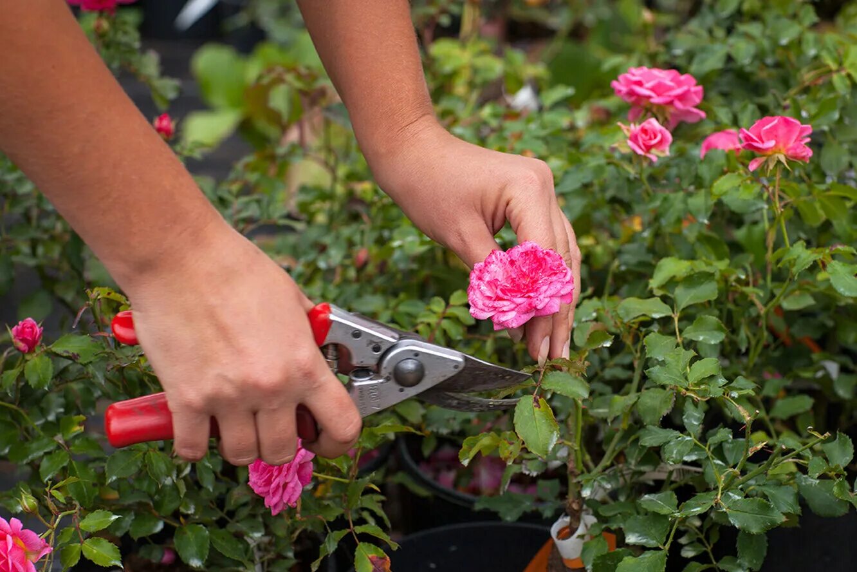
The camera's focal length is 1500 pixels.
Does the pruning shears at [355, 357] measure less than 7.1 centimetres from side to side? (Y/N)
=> Y
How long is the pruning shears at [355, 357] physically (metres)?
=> ~0.208 metres
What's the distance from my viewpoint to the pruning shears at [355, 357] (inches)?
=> ~28.7 inches
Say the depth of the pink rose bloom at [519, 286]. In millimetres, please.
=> ~712 millimetres
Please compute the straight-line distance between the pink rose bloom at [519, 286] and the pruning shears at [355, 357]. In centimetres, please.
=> ~8.8 centimetres
